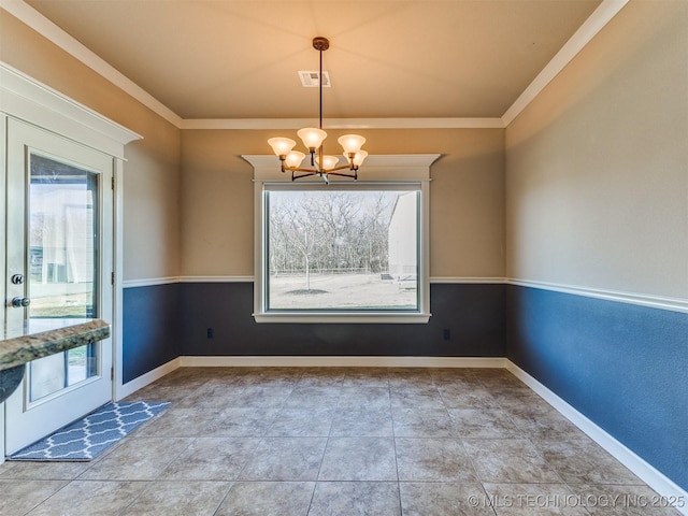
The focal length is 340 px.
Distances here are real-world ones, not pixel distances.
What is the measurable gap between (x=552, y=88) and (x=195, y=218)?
3.87m

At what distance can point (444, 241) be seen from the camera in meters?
4.00

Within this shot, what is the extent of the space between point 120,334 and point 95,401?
57 cm

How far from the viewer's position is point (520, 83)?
10.4 ft

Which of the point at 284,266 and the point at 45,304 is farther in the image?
the point at 284,266

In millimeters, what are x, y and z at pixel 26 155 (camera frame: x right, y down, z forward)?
(-2117, -684, 2271)

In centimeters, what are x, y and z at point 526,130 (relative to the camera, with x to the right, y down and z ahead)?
(184, -129, 344)

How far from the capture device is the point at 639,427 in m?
2.00

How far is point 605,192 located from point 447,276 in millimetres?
1916

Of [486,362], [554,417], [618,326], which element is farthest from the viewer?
[486,362]

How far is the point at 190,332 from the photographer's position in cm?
407

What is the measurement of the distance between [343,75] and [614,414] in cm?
325

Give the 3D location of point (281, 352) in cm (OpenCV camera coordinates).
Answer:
(-75, 112, 405)

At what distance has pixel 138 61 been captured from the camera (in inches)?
113

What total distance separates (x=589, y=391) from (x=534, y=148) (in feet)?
7.12

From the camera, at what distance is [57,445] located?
2318 mm

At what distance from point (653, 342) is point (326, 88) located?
10.2ft

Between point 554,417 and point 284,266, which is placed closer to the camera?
point 554,417

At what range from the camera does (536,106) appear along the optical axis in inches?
127

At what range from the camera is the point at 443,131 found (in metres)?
3.98

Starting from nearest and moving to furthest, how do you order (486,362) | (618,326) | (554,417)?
(618,326)
(554,417)
(486,362)

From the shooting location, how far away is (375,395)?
3.16 m
